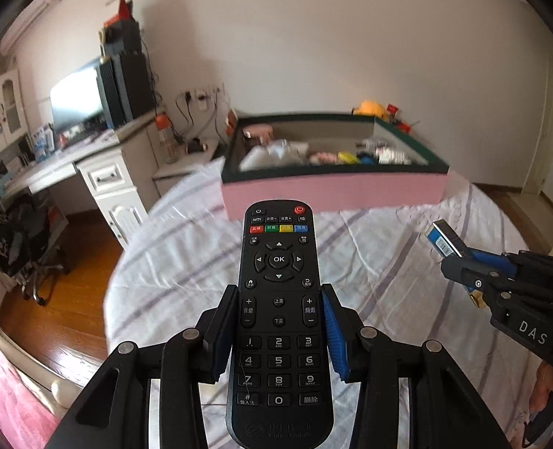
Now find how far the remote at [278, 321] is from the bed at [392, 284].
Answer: 12.2 centimetres
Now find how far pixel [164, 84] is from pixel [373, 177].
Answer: 131.2 centimetres
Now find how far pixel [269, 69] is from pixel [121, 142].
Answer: 82.9 centimetres
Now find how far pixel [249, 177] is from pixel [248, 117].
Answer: 22.6 centimetres
